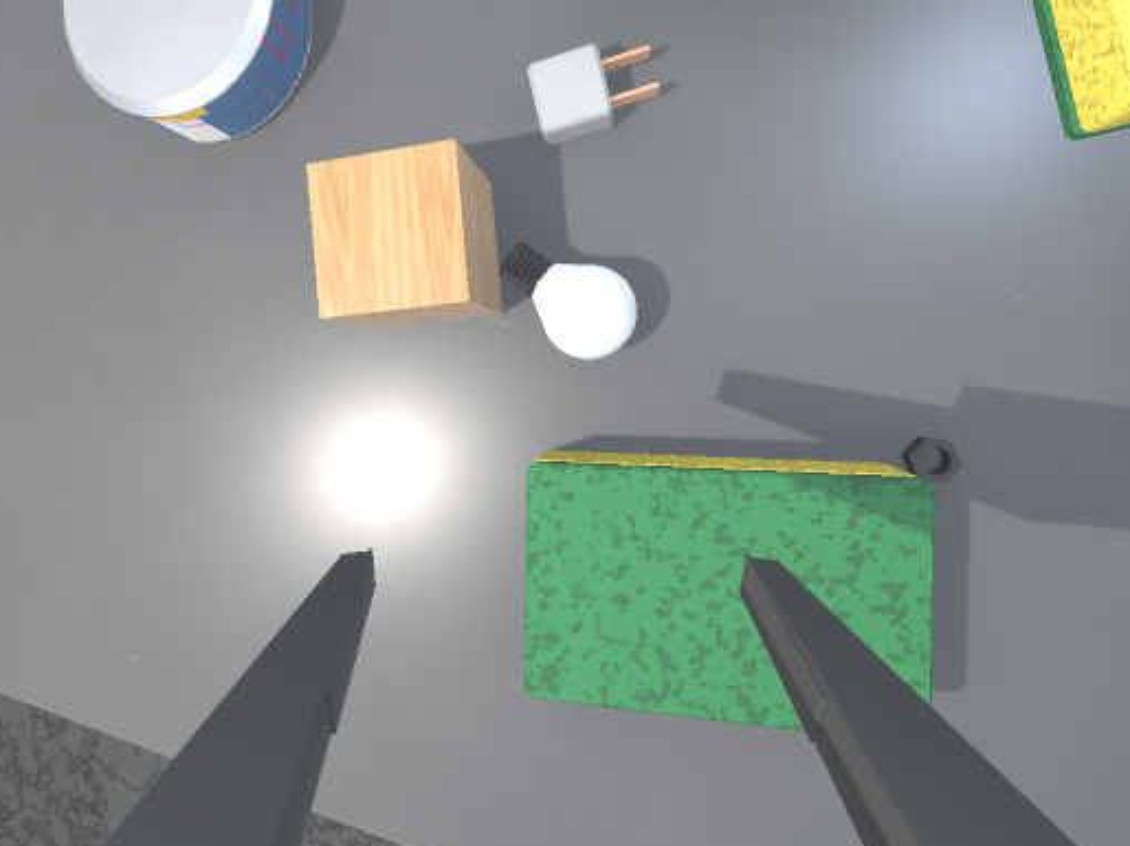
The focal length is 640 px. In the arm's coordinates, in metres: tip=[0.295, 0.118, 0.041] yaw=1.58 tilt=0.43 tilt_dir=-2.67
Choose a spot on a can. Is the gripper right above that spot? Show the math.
Can: pixel (187, 9)
Where the gripper would land: (591, 480)
Gap right in the picture ≈ -0.138 m
Gap up in the picture ≈ 0.155 m
Picture right, in the arm's axes = (cos(yaw), sin(yaw)) = (cos(1.58), sin(1.58)) = (-0.009, 1.000)
Picture up, in the arm's axes = (-sin(yaw), cos(yaw)) = (-1.000, -0.009)
Move = gap right × picture right + gap up × picture up = -0.138 × (-0.009, 1.000) + 0.155 × (-1.000, -0.009) = (-0.154, -0.139) m
New position = tip + move = (0.295, 0.118) + (-0.154, -0.139) = (0.141, -0.021) m
Length of the move = √((-0.154)² + (-0.139)²) = 0.207 m
Lined up (within 0.02 m)? 0.207 ≥ 0.02, so no
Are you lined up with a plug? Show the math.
Plug: pixel (581, 91)
Where the gripper would land: (591, 480)
Gap right in the picture ≈ -0.006 m
Gap up in the picture ≈ 0.124 m
Picture right, in the arm's axes = (cos(yaw), sin(yaw)) = (cos(1.58), sin(1.58)) = (-0.009, 1.000)
Picture up, in the arm's axes = (-sin(yaw), cos(yaw)) = (-1.000, -0.009)
Move = gap right × picture right + gap up × picture up = -0.006 × (-0.009, 1.000) + 0.124 × (-1.000, -0.009) = (-0.124, -0.007) m
New position = tip + move = (0.295, 0.118) + (-0.124, -0.007) = (0.171, 0.111) m
Length of the move = √((-0.124)² + (-0.007)²) = 0.124 m
Lined up (within 0.02 m)? 0.124 ≥ 0.02, so no
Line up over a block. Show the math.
Block: pixel (403, 236)
Where the gripper would land: (591, 480)
Gap right in the picture ≈ -0.054 m
Gap up in the picture ≈ 0.073 m
Picture right, in the arm's axes = (cos(yaw), sin(yaw)) = (cos(1.58), sin(1.58)) = (-0.009, 1.000)
Picture up, in the arm's axes = (-sin(yaw), cos(yaw)) = (-1.000, -0.009)
Move = gap right × picture right + gap up × picture up = -0.054 × (-0.009, 1.000) + 0.073 × (-1.000, -0.009) = (-0.073, -0.055) m
New position = tip + move = (0.295, 0.118) + (-0.073, -0.055) = (0.222, 0.063) m
Length of the move = √((-0.073)² + (-0.055)²) = 0.091 m
Lined up before moving (within 0.02 m)? 0.091 ≥ 0.02, so no
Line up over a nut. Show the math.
Nut: pixel (946, 464)
Where the gripper would land: (591, 480)
Gap right in the picture ≈ 0.107 m
Gap up in the picture ≈ 0.005 m
Picture right, in the arm's axes = (cos(yaw), sin(yaw)) = (cos(1.58), sin(1.58)) = (-0.009, 1.000)
Picture up, in the arm's axes = (-sin(yaw), cos(yaw)) = (-1.000, -0.009)
Move = gap right × picture right + gap up × picture up = 0.107 × (-0.009, 1.000) + 0.005 × (-1.000, -0.009) = (-0.006, 0.107) m
New position = tip + move = (0.295, 0.118) + (-0.006, 0.107) = (0.289, 0.225) m
Length of the move = √((-0.006)² + 0.107²) = 0.107 m
Lined up before moving (within 0.02 m)? 0.107 ≥ 0.02, so no
